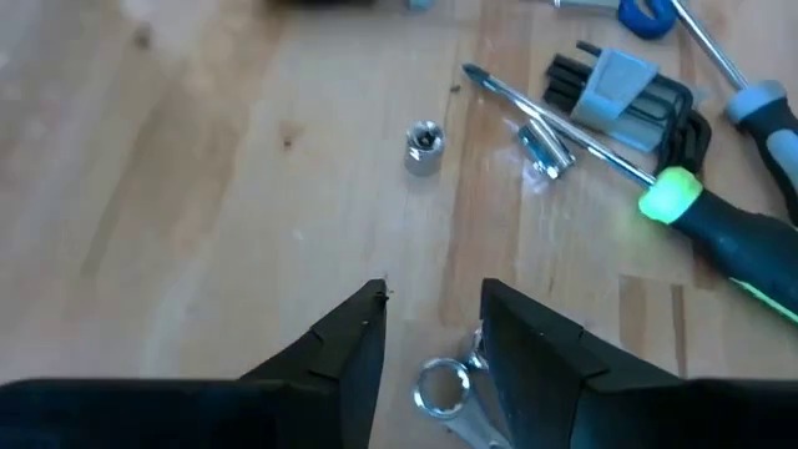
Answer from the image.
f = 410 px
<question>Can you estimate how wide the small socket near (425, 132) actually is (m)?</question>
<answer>0.017 meters.</answer>
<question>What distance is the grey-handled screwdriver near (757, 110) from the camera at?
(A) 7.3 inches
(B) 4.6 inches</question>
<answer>(A) 7.3 inches</answer>
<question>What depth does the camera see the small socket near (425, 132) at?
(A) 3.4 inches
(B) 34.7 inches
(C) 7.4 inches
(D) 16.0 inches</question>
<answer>(C) 7.4 inches</answer>
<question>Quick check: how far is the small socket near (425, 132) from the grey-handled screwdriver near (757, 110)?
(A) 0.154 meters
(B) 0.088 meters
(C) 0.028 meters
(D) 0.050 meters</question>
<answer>(A) 0.154 meters</answer>
